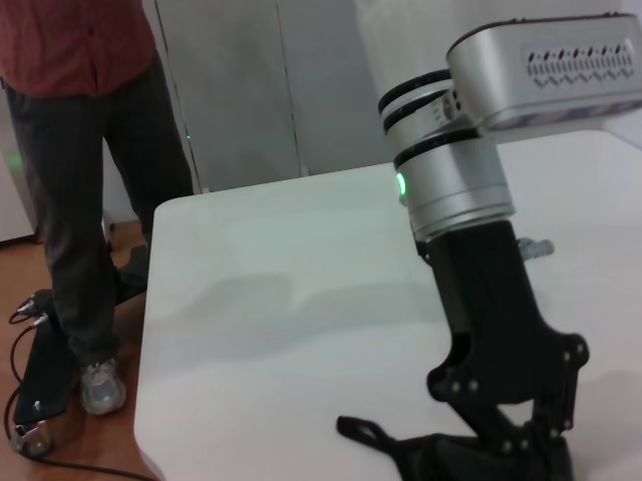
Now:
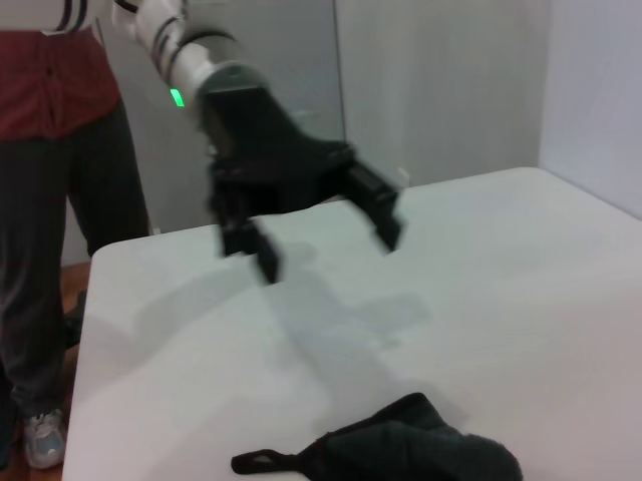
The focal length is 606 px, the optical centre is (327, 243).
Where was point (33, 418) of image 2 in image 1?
[89, 367]
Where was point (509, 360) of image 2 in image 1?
[573, 329]
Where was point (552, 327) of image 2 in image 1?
[618, 297]
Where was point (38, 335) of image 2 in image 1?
[95, 288]
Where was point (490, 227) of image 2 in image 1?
[553, 194]
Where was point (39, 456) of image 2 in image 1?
[95, 403]
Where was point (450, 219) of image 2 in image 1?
[511, 185]
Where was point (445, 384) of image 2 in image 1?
hidden
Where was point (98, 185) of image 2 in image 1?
[152, 144]
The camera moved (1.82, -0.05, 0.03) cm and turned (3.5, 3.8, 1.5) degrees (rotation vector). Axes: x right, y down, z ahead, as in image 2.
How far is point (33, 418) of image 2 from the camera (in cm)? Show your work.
In image 1: (89, 367)
Lens distortion: small
Corrected for the turn = (89, 367) rotated by (-3.5, -3.8, -1.5) degrees = (41, 417)
Shift in x = 41 - 33 = 8 px, too small to triangulate
Estimated depth ≈ 136.9 cm
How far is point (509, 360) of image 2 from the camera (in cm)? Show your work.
In image 1: (573, 329)
Lens distortion: small
Corrected for the turn = (573, 329) rotated by (-3.5, -3.8, -1.5) degrees = (532, 359)
Shift in x = 532 - 509 = 23 px
Pixels from centre = 532 - 327 = 205 px
Depth = (focal length × move right - pixels from centre × move ahead) / shift = (606 × 1.82 - 205 × 0.03) / 23 = (1102.92 - 6.15) / 23 = 1096.77 / 23 = 47.7 cm
